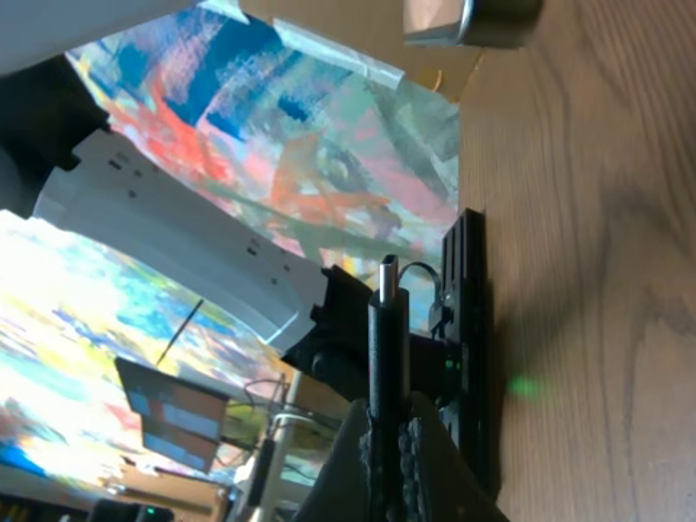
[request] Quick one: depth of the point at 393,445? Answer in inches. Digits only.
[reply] 3.4
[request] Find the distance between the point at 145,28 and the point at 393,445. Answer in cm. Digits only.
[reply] 95.2
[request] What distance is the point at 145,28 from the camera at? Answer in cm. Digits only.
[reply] 84.5
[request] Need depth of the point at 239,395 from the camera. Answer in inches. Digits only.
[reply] 73.1
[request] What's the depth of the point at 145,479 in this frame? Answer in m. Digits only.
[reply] 3.208
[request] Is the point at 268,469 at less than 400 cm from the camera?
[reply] yes
